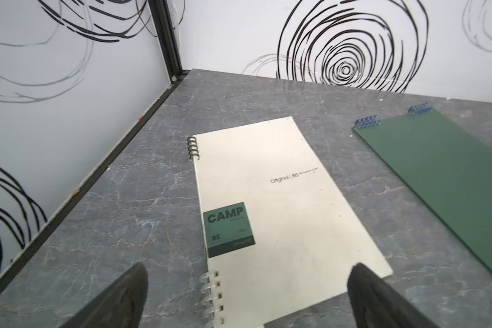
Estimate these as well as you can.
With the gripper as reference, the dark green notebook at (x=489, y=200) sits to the right.
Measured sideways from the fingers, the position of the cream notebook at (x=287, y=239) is 44 millimetres right.
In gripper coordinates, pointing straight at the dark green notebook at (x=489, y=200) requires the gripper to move down.
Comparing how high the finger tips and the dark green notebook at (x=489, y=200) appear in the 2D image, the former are lower.
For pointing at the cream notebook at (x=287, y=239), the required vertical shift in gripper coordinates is down.
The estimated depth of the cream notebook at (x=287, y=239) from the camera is 243 millimetres.
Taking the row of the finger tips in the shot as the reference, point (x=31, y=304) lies below it.
